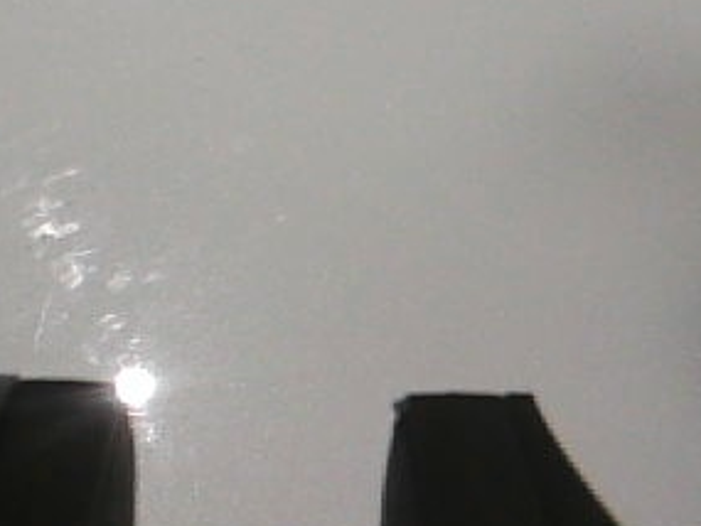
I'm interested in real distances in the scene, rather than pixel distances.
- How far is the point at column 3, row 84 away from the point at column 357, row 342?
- 19.5 centimetres
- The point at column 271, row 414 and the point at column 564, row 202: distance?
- 14.6 centimetres
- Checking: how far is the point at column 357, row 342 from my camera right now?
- 43.5 centimetres
